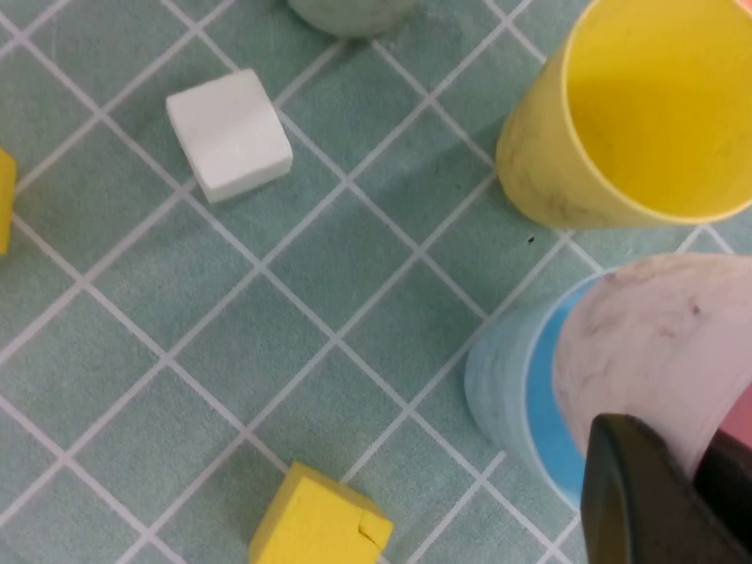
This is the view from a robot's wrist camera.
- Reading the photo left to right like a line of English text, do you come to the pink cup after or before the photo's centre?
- after
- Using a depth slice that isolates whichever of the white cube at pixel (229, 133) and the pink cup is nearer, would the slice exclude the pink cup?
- no
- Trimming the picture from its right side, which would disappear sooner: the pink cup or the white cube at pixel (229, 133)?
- the pink cup
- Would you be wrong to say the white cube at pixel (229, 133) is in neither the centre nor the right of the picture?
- no
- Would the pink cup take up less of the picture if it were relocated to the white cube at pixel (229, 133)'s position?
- yes
